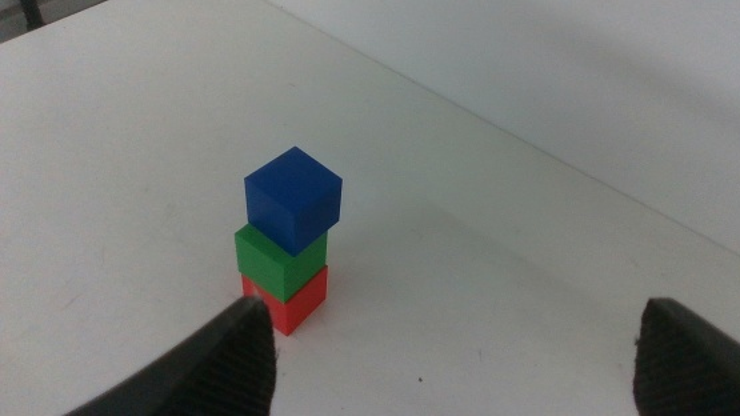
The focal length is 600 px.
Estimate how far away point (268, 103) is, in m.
0.719
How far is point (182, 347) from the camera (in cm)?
9.3
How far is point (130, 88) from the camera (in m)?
0.695
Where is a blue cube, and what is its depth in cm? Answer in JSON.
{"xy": [291, 188], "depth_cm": 43.9}
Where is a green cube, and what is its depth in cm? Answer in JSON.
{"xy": [280, 271], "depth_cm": 45.4}
